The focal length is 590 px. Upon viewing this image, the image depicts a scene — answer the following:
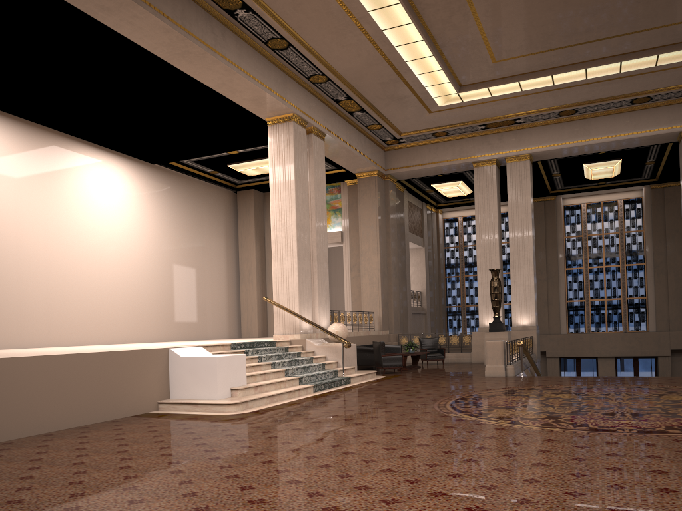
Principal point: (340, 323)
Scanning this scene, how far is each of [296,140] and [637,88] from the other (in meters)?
9.22

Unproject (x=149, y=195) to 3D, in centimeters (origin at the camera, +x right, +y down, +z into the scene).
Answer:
(-572, -381, 1753)

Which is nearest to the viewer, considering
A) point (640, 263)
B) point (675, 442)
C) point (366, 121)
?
point (675, 442)

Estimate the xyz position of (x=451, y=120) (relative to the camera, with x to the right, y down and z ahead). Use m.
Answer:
(3.31, -6.05, 17.49)

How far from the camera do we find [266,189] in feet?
69.8

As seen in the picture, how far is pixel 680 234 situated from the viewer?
22.2 meters

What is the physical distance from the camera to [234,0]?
10.7m

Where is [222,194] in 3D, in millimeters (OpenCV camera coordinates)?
(-4224, -4585, 20968)

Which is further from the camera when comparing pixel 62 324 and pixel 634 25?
pixel 62 324

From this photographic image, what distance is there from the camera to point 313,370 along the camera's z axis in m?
12.4

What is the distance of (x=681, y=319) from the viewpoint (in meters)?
22.2

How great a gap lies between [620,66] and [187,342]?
41.9 ft

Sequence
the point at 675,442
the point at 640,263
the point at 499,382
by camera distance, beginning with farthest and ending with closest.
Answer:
1. the point at 640,263
2. the point at 499,382
3. the point at 675,442

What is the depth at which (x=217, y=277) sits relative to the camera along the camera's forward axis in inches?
807

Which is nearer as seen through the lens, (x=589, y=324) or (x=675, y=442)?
(x=675, y=442)

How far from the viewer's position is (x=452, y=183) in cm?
2162

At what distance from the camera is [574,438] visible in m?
5.89

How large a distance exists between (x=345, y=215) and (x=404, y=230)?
256 centimetres

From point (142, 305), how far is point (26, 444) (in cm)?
1095

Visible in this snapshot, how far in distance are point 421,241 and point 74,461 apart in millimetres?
19855

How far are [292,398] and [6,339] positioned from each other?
735cm

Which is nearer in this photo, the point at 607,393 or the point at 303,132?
the point at 607,393

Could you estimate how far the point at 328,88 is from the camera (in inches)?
578
